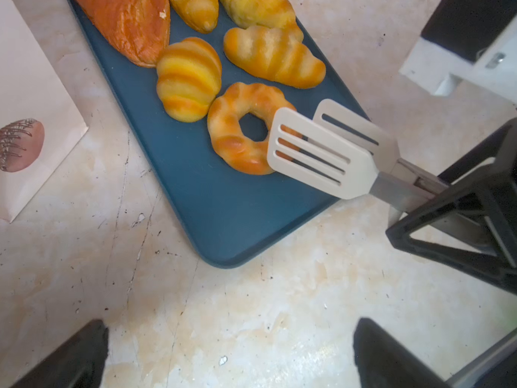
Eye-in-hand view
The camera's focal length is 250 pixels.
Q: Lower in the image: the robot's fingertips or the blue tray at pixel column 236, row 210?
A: The robot's fingertips
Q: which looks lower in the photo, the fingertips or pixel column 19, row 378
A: Pixel column 19, row 378
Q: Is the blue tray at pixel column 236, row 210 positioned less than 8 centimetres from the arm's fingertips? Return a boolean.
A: False
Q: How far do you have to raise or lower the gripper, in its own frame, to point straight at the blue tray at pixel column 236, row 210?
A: Down by 4.9 centimetres
